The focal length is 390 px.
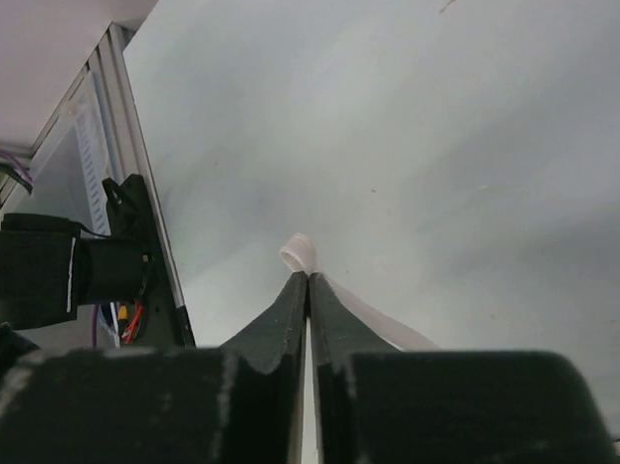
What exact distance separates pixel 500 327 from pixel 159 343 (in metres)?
0.298

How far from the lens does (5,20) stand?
43.6cm

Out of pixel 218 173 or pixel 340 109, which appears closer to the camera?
pixel 340 109

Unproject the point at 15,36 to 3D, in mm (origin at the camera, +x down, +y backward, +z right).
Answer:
(-230, -455, -346)

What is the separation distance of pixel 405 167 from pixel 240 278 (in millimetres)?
163

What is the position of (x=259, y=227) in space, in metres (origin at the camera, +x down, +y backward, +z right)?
(-0.004, -0.312, -0.041)

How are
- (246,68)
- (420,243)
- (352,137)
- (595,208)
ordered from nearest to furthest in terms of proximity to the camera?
1. (595,208)
2. (420,243)
3. (352,137)
4. (246,68)

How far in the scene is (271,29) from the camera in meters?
0.316

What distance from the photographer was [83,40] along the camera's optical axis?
48.7 cm

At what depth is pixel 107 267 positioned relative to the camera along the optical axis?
1.139 feet

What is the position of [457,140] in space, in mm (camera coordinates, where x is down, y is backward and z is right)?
(-52, -220, 84)

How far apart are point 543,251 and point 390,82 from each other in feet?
0.445

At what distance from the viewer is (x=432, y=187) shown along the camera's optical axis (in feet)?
0.746

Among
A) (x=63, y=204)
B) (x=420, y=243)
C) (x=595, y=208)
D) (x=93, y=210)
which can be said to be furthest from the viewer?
(x=63, y=204)

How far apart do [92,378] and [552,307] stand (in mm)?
208

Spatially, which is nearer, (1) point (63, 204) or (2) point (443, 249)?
(2) point (443, 249)

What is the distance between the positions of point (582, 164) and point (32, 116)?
26.16 inches

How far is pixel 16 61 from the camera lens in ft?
1.580

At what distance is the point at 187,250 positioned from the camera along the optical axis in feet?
1.203

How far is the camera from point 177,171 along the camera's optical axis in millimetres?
384

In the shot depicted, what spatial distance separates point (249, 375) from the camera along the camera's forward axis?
0.123 ft

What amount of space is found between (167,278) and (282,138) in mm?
183

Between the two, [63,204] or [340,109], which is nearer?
[340,109]
